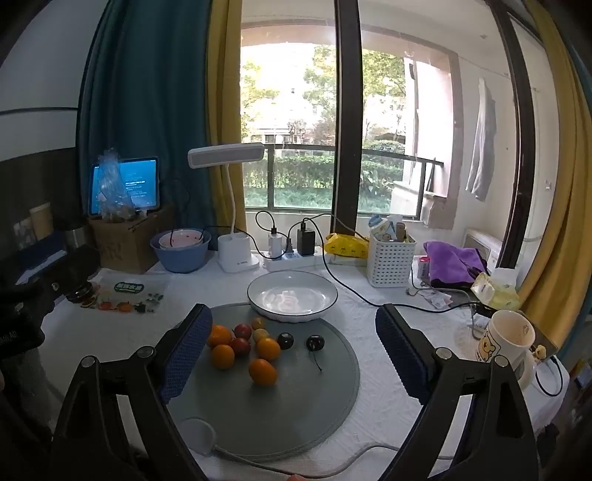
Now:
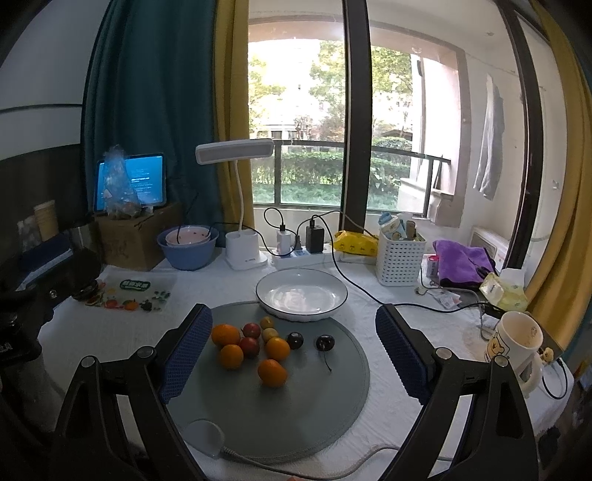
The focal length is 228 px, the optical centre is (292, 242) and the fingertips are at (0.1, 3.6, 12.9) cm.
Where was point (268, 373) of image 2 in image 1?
[259, 373]
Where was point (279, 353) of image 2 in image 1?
[270, 353]
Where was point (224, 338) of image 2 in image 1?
[216, 338]
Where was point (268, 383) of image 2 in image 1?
[259, 383]
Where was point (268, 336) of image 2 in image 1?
[258, 336]
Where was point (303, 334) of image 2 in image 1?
[293, 334]
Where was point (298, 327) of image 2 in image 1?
[289, 328]
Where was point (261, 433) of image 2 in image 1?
[252, 431]
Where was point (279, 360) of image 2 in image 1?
[270, 359]
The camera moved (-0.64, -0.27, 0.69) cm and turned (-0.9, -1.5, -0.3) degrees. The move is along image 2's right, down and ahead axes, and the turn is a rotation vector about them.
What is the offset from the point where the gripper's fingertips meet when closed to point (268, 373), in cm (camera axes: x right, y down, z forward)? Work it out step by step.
In image 1: (259, 373)
Lens distortion: too large to triangulate
Depth ≈ 24.8 cm
Right of the camera ≈ -2.9 cm
Down from the camera ≈ 16.3 cm
Offset = (right, down, depth) − fingertips = (-2.9, 16.3, 24.8) − (0.1, 3.6, 12.9) = (-3.0, 12.7, 11.9) cm
If I closed now, would that point be between the fingertips? no
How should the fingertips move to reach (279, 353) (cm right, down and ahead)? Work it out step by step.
In image 1: (270, 353)
Lens distortion: small
Corrected for the turn = (270, 353) rotated by (0.9, 1.5, 0.3) degrees = (276, 348)
Disparity in y = 348 − 353 = -5 px, too small to triangulate
Depth ≈ 29.3 cm
Right of the camera ≈ -1.8 cm
Down from the camera ≈ 15.6 cm
Offset = (right, down, depth) − fingertips = (-1.8, 15.6, 29.3) − (0.1, 3.6, 12.9) = (-1.9, 12.0, 16.4) cm
If I closed now, would that point be between the fingertips? no
